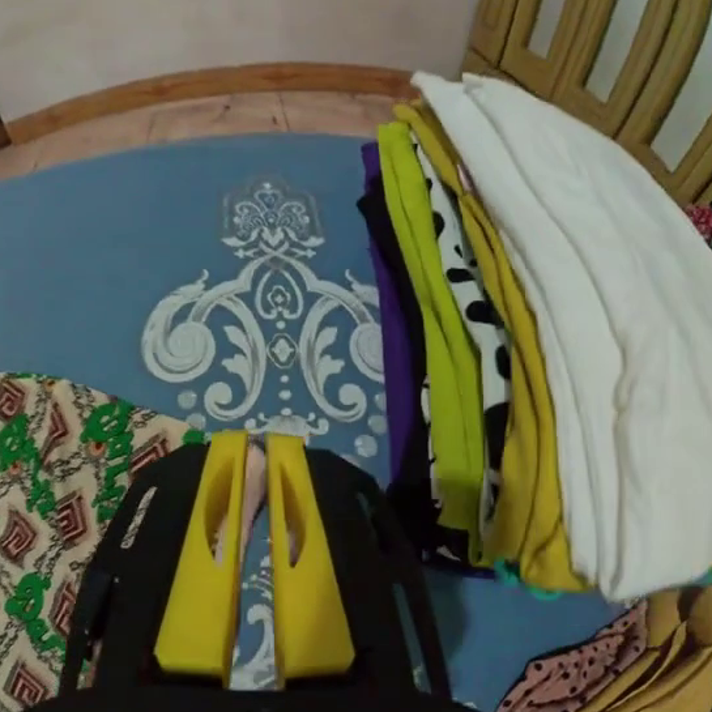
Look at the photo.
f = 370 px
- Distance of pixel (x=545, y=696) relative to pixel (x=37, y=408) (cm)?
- 57.1 cm
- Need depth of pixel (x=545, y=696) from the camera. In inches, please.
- 8.5 in
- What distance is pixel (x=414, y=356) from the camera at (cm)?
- 29.2 cm
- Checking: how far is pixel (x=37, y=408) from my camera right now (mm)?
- 277 mm
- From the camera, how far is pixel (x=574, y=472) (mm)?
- 137 mm
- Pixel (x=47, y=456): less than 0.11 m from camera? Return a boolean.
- false
